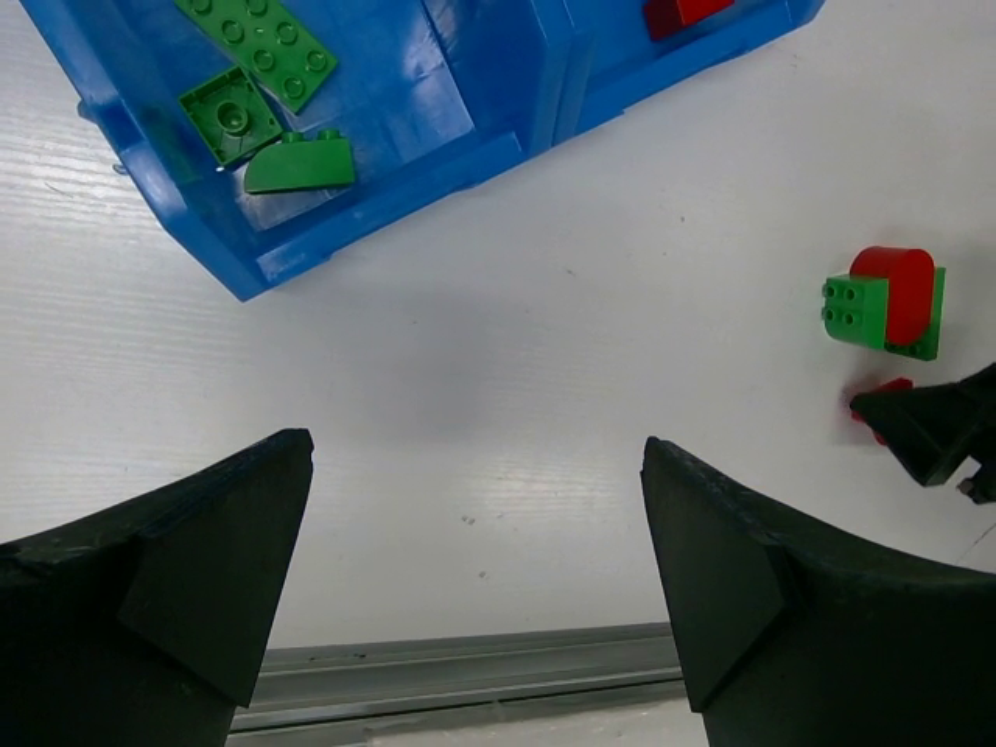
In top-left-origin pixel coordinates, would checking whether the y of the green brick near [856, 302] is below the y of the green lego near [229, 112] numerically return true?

no

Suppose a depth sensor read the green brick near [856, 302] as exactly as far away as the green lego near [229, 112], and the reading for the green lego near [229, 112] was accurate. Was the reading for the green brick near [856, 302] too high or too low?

too low

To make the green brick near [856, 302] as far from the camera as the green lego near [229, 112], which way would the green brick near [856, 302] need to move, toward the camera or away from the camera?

toward the camera

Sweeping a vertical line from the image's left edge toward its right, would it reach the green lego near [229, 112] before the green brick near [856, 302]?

yes

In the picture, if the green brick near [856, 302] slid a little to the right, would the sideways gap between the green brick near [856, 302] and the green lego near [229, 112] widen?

yes

